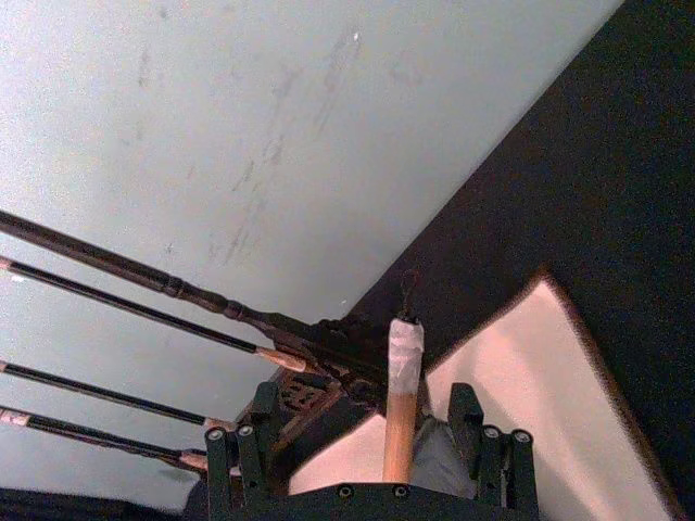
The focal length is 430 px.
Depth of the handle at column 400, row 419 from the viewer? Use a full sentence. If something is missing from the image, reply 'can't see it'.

From the lens, the handle at column 400, row 419 is about 19.0 cm away.

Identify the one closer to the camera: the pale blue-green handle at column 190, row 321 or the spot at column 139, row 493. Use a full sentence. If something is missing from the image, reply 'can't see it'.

can't see it

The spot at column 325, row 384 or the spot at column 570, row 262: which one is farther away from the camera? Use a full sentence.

Between the spot at column 325, row 384 and the spot at column 570, row 262, the more distant from the lens is the spot at column 325, row 384.

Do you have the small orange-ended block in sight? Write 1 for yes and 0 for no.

0

